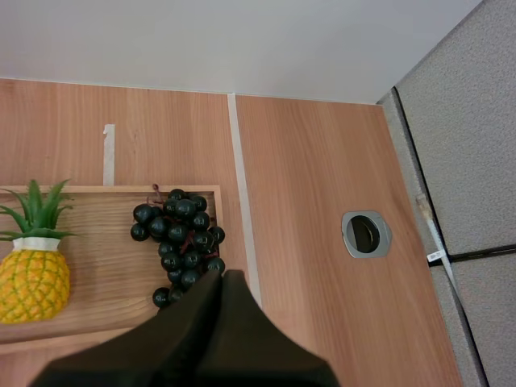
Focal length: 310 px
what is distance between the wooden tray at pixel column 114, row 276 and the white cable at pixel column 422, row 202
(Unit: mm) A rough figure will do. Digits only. 424
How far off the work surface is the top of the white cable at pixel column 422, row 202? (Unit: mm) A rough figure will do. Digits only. 39
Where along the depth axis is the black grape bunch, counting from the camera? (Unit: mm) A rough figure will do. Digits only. 329
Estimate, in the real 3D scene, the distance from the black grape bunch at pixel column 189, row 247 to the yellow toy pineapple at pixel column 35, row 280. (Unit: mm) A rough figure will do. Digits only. 136
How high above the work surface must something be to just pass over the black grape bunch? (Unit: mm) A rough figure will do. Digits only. 67
